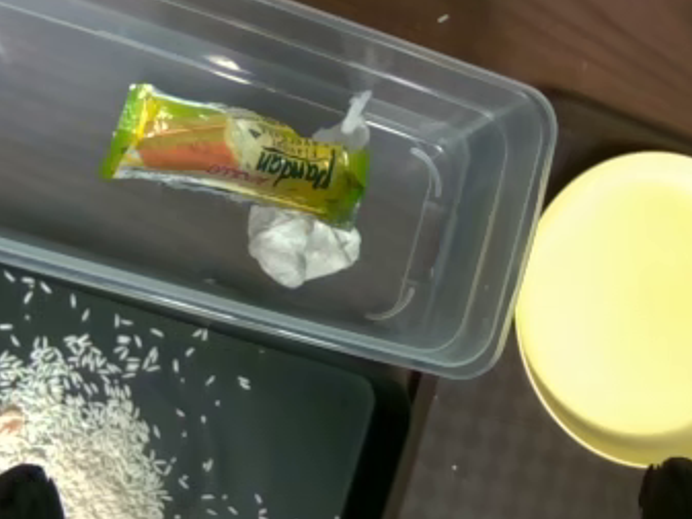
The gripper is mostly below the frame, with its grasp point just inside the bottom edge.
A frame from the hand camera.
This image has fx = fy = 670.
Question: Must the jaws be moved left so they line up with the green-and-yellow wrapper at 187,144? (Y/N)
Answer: Y

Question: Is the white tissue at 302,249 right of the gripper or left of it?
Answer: left

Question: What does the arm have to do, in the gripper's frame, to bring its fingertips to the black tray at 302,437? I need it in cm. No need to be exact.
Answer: left by 2 centimetres, down by 18 centimetres, forward by 22 centimetres

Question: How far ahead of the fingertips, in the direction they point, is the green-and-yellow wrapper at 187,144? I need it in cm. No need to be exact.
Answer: 26 centimetres

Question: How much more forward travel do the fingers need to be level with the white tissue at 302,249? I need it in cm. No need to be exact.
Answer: 24 centimetres

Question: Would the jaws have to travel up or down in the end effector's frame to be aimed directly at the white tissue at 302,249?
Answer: down

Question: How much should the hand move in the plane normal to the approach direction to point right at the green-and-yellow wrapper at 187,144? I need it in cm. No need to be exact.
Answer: left by 8 centimetres, down by 2 centimetres

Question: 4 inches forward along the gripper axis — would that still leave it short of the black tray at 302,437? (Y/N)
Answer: Y

